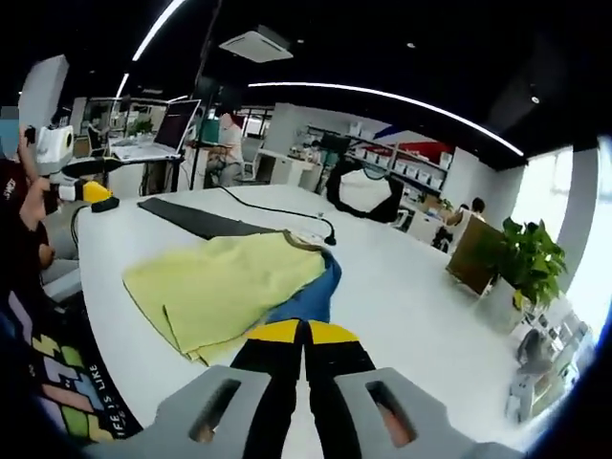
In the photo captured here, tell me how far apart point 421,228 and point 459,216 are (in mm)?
592

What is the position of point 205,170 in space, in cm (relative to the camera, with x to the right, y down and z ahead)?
(-117.5, -69.2, 213.5)

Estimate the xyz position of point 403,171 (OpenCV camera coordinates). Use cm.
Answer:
(243.6, -140.0, 438.7)

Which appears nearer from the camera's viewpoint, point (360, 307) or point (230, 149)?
point (360, 307)

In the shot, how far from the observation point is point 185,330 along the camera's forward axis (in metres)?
0.20

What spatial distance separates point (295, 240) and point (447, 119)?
4789 millimetres

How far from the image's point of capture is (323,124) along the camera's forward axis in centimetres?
553.7

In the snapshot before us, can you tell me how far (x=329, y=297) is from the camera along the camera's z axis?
35.6 cm

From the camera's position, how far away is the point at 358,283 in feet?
1.44

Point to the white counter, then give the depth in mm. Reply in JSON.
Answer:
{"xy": [402, 316], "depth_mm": 359}

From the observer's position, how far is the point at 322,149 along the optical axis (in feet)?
12.99

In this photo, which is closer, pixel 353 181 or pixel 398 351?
pixel 398 351

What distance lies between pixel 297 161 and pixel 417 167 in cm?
299.7

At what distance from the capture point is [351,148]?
5.12m

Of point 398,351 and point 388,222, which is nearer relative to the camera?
point 398,351

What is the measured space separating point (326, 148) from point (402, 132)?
240.2 cm

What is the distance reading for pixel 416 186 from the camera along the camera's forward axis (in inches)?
168.05

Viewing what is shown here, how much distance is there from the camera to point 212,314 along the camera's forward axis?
245 millimetres
